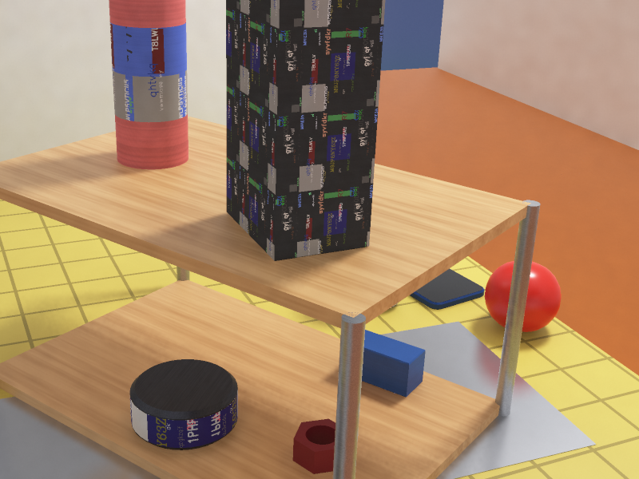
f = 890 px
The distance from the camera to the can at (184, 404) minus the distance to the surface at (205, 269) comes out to 0.112 m.
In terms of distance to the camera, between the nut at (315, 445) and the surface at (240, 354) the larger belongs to the surface at (240, 354).
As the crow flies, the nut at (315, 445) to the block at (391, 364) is 0.127 m.
